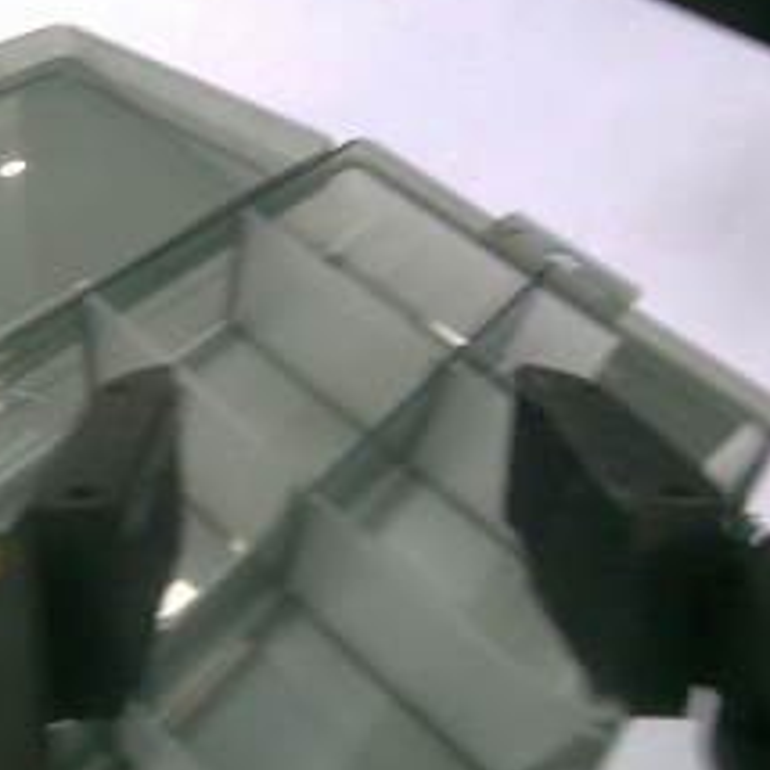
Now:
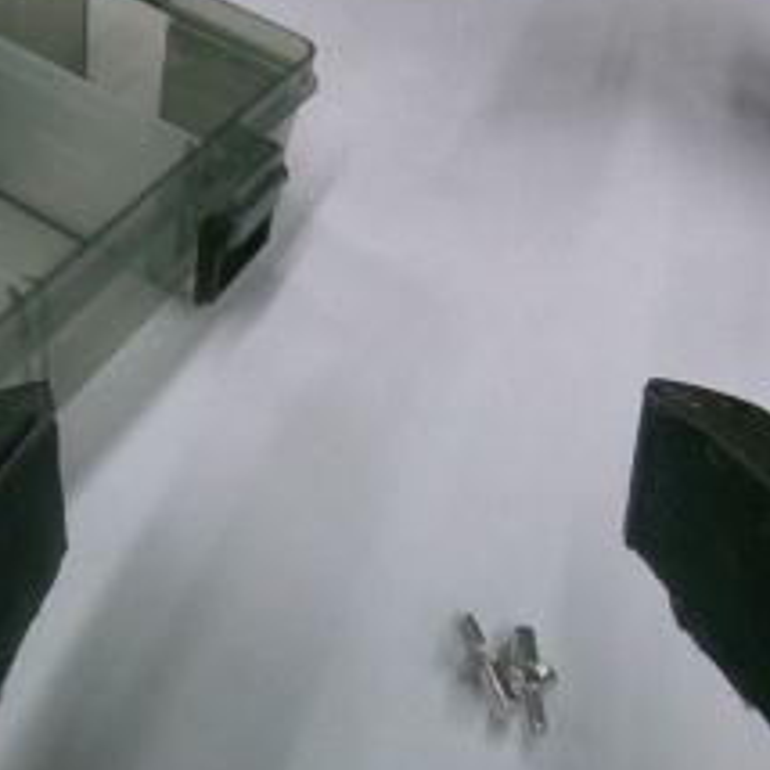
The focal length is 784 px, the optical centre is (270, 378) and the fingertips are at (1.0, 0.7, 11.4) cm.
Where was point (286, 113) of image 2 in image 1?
[756, 480]
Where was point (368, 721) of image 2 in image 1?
out of view
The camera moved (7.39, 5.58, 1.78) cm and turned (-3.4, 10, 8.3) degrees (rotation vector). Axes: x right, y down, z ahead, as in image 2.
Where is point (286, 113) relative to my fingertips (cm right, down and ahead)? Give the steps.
Match in image 1: (756, 480)
Lens distortion: small
With the camera's turn undone = (756, 480) rotated by (3.4, -10, -8.3) degrees = (588, 371)
Disparity in x = 588 - 286 = 302 px
Pixels from centre = 588 - 270 = 318 px
Depth = (focal length * move right - pixels from centre * move ahead) / disparity = (784 * 7.39 - 318 * 1.78) / 302 = (5793.76 - 566.04) / 302 = 5227.72 / 302 = 17.3 cm
Right of the camera = (x - centre x) * depth / focal length = (286 - 270) * 17.3 / 784 = 0.4 cm
Down from the camera = (y - centre y) * depth / focal length = (113 - 378) * 17.3 / 784 = -5.8 cm
From the fingertips = (right, down, depth) - fingertips = (0.4, -5.8, 17.3) - (1.0, 0.7, 11.4) = (-0.6, -6.5, 5.9) cm
Between the fingers? no
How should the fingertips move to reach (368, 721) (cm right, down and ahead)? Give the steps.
Match in image 1: out of view, so can't triangulate
Depth ~ 12.9 cm
Right of the camera = (x - centre x) * depth / focal length = (368 - 270) * 12.9 / 784 = 1.6 cm
Down from the camera = (y - centre y) * depth / focal length = (721 - 378) * 12.9 / 784 = 5.6 cm
From the fingertips = (right, down, depth) - fingertips = (1.6, 5.6, 12.9) - (1.0, 0.7, 11.4) = (0.6, 4.9, 1.5) cm
Between the fingers? no
